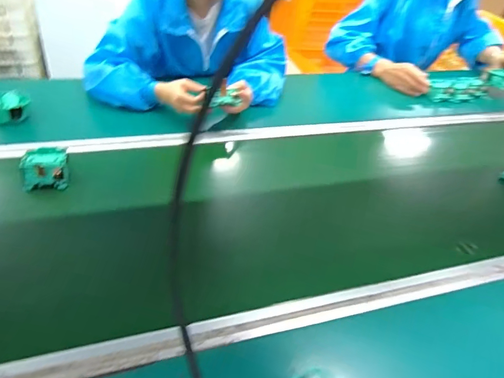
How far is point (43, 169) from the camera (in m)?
0.62
